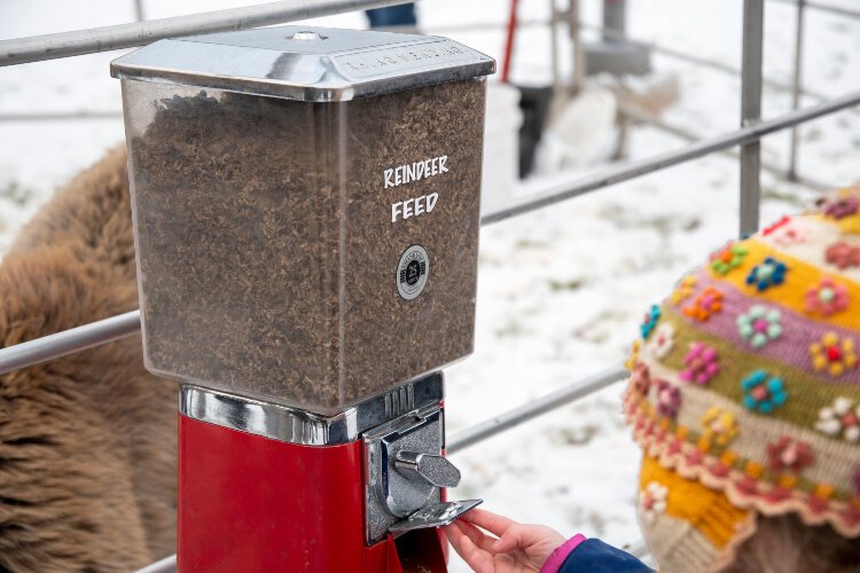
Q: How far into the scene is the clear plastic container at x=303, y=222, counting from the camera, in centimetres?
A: 131.4 centimetres
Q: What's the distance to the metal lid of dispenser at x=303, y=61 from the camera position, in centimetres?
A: 128.6 centimetres
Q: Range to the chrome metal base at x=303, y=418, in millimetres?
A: 1373 millimetres
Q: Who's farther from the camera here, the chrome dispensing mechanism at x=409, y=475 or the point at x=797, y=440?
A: The chrome dispensing mechanism at x=409, y=475
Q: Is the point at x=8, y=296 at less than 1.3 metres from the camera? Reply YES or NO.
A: NO
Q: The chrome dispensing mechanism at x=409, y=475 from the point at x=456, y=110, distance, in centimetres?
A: 29.6 centimetres
